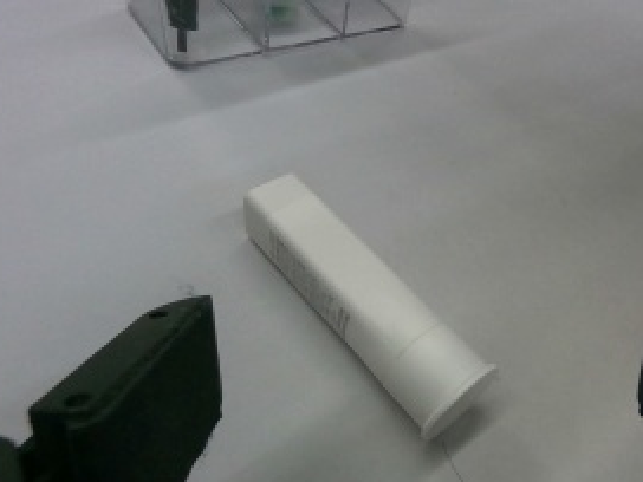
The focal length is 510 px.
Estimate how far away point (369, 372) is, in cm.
14.8
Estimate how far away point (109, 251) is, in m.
0.155
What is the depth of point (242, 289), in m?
0.156
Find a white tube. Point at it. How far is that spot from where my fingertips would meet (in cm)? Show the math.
Where the fingertips would meet: at (436, 313), depth ≈ 11.2 cm
White tube: at (362, 303), depth ≈ 13.6 cm
Forward = object depth - fingertip depth = 13.6 - 11.2 = 2.4 cm
Right of the fingertips ≈ -1.7 cm
Down from the fingertips ≈ -0.1 cm
Straight-line distance = sqrt(forward^2 + right^2 + down^2) = sqrt(2.4^2 + (-1.7)^2 + (-0.1)^2) = 2.9 cm
